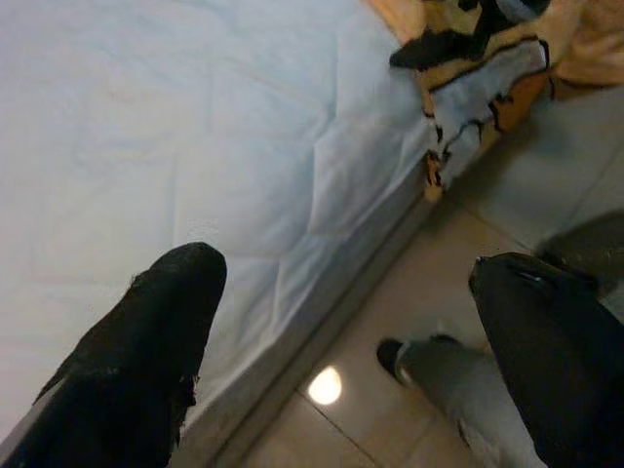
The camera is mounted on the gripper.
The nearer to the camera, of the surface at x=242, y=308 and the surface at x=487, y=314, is the surface at x=487, y=314.
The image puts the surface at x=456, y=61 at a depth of 39.2cm.
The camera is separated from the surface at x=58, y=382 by 5.8cm.
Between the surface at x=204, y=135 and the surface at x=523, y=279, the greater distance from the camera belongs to the surface at x=204, y=135.
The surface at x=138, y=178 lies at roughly 34.2cm from the camera.
